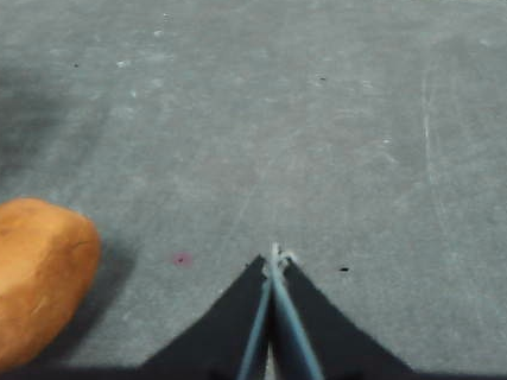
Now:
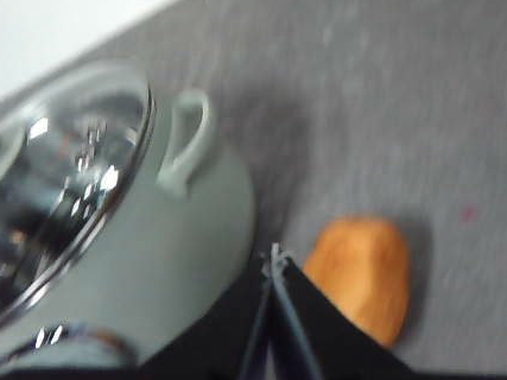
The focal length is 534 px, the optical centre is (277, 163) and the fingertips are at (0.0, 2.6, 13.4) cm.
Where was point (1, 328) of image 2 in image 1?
out of view
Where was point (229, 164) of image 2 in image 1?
out of view
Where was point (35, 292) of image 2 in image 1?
out of view
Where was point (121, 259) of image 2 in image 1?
out of view
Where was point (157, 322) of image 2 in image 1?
out of view
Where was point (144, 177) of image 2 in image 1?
out of view
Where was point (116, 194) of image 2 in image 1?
out of view
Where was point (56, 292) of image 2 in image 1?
out of view
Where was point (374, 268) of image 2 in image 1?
[52, 254]
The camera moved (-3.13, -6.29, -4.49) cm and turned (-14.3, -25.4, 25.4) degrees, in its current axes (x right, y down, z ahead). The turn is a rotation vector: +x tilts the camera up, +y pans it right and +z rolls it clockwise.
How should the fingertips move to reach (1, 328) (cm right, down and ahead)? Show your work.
Match in image 1: out of view, so can't triangulate
Estimated depth ≈ 29.7 cm
Right of the camera ≈ -15.2 cm
Down from the camera ≈ 9.1 cm
From the fingertips = (right, down, depth) - fingertips = (-15.2, 9.1, 29.7) - (0.0, 2.6, 13.4) = (-15.2, 6.5, 16.3) cm
Would the fingertips close on that exact spot? no
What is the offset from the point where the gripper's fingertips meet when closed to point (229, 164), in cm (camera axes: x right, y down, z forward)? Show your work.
Match in image 1: out of view, so can't triangulate
Estimated depth ≈ 39.7 cm
Right of the camera = (x - centre x) * depth / focal length = (229 - 277) * 39.7 / 534 = -3.6 cm
Down from the camera = (y - centre y) * depth / focal length = (164 - 163) * 39.7 / 534 = 0.1 cm
From the fingertips = (right, down, depth) - fingertips = (-3.6, 0.1, 39.7) - (0.0, 2.6, 13.4) = (-3.6, -2.5, 26.3) cm
Would the fingertips close on that exact spot? no
